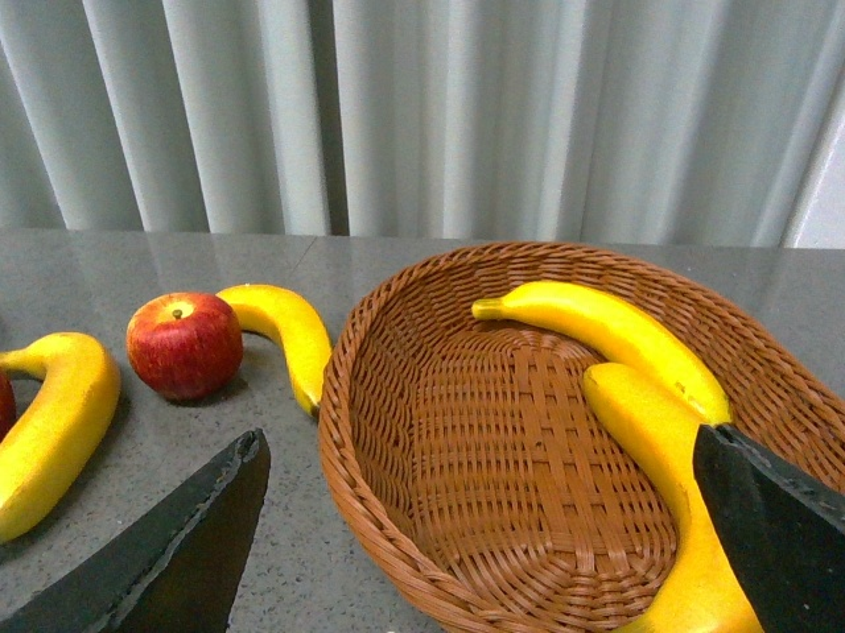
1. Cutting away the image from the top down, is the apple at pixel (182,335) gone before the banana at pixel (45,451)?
yes
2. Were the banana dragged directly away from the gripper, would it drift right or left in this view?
left
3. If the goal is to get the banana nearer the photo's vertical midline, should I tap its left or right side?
left
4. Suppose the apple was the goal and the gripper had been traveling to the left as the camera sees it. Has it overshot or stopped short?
stopped short
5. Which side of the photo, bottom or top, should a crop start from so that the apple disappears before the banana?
top
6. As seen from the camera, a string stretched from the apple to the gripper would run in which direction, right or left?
right
